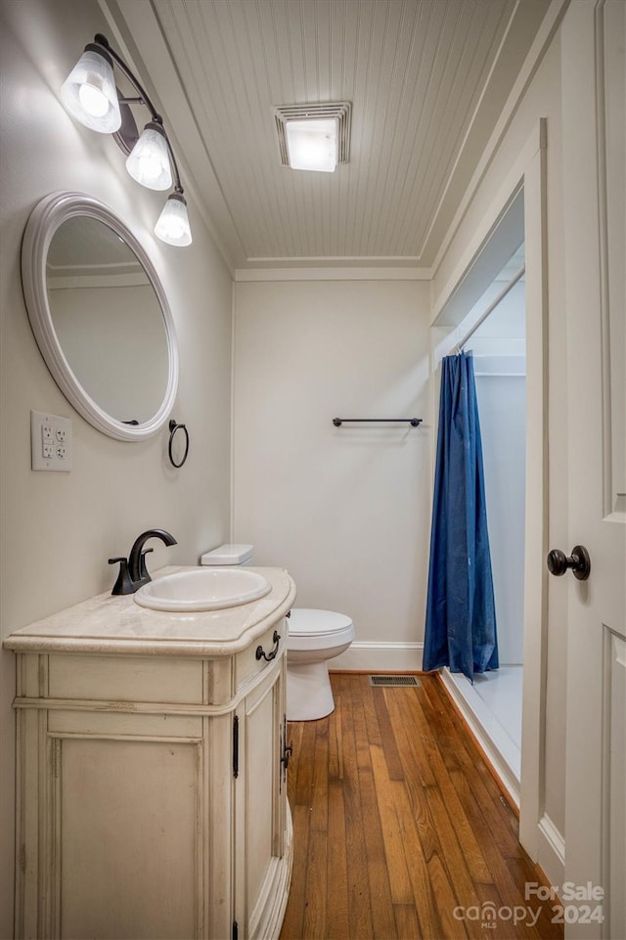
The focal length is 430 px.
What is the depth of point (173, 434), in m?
1.624
